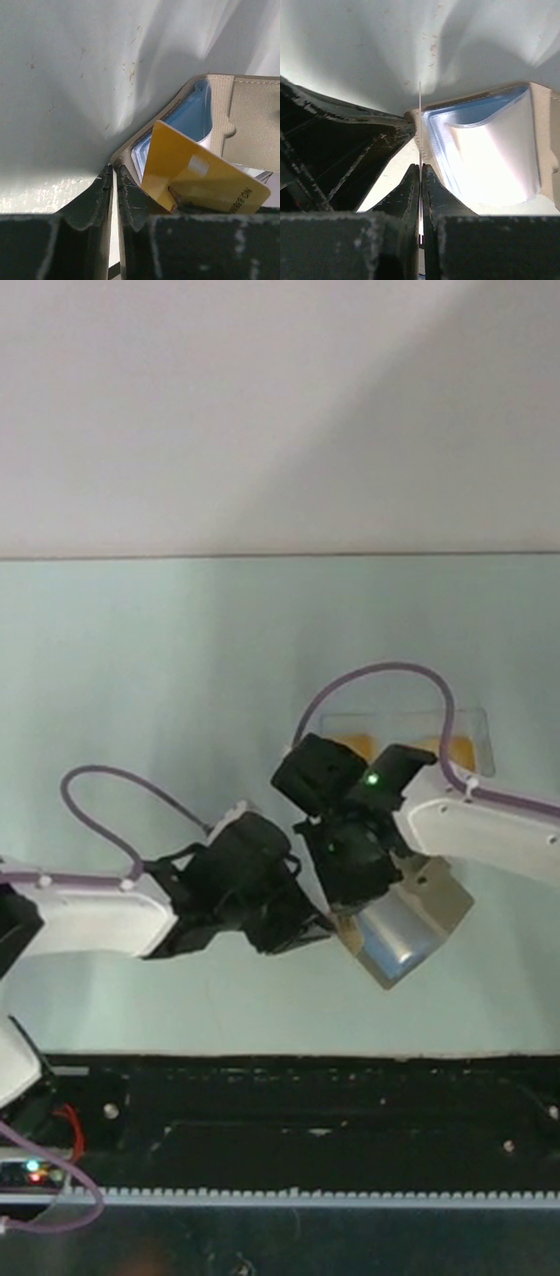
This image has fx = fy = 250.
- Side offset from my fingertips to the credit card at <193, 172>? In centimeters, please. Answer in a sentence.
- The lateral move that lines the hand up with the credit card at <193, 172> is 3.9 centimeters right.
